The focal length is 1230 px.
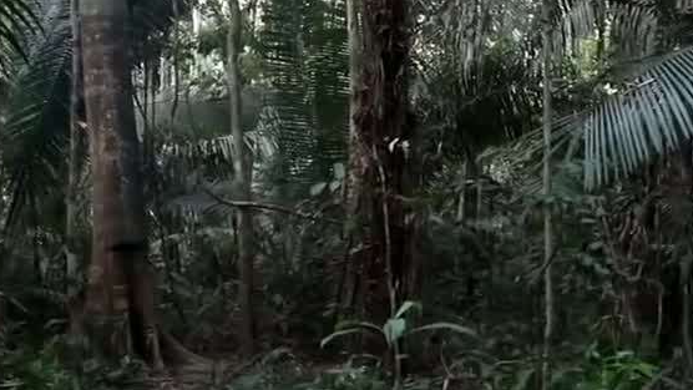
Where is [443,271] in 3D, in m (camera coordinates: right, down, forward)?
(0.68, 0.54, 8.70)

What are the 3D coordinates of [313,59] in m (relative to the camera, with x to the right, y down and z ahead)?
(-0.25, -1.01, 9.13)

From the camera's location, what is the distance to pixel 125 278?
797 cm

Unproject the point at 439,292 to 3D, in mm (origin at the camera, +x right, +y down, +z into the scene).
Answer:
(640, 673, 8515)

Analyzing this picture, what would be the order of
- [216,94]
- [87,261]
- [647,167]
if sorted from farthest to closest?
[216,94]
[87,261]
[647,167]

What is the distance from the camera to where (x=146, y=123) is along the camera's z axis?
11.2 metres

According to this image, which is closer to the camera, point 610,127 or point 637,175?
point 610,127

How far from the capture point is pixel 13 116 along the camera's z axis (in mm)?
9951

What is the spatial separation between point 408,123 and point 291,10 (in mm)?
2759

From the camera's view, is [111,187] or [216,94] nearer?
[111,187]

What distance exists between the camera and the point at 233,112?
10.9 meters

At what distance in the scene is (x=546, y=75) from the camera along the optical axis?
210 inches

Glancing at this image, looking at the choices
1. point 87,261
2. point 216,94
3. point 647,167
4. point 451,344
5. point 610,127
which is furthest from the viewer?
point 216,94

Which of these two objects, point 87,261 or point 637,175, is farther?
point 87,261

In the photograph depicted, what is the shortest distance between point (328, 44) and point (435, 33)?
2.82 feet

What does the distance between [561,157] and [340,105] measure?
403cm

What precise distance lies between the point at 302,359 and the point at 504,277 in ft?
4.83

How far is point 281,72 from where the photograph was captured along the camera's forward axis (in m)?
9.45

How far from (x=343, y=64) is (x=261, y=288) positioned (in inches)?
77.4

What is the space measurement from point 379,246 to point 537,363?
187 centimetres

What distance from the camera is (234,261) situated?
433 inches

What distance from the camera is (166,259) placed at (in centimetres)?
1047

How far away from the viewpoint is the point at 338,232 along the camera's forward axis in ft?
26.6
